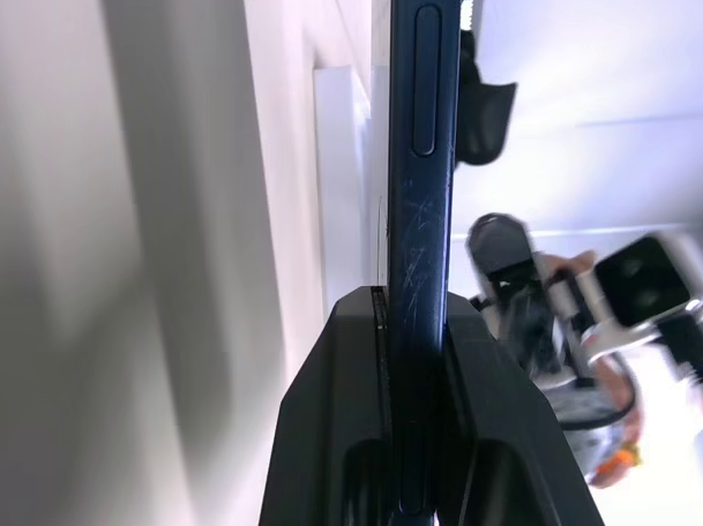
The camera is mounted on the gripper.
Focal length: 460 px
In terms of depth, which comes first from the camera: pixel (139, 218) or the phone near (420, 213)?
Answer: phone near (420, 213)
In terms of depth, which comes first from the camera: pixel (276, 46) or pixel (147, 343)?
Answer: pixel (147, 343)
In terms of depth, which comes first from the camera: pixel (53, 247) or pixel (314, 127)?
Answer: pixel (53, 247)
